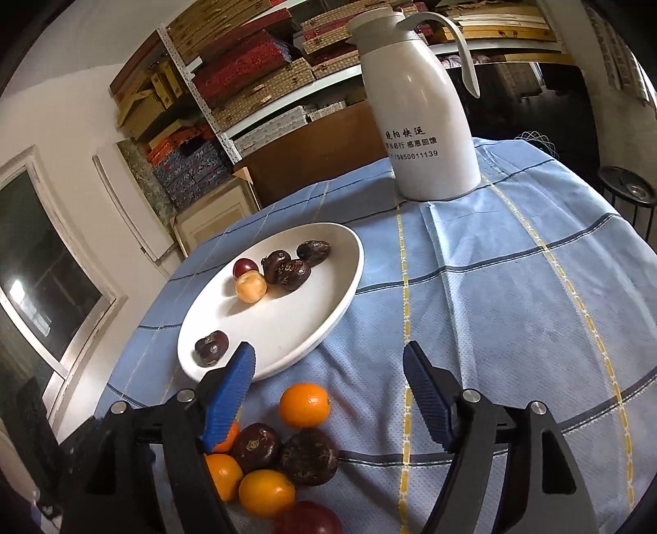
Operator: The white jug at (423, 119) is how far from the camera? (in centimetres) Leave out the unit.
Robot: 25.9
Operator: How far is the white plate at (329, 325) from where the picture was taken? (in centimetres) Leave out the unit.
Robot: 19.5
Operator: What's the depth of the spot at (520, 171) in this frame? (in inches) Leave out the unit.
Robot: 10.9
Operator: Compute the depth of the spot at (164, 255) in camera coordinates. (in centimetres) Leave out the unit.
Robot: 133.8
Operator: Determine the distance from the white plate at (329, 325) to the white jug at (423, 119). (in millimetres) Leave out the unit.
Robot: 275
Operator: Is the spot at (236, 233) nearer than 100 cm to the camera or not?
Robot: Yes.
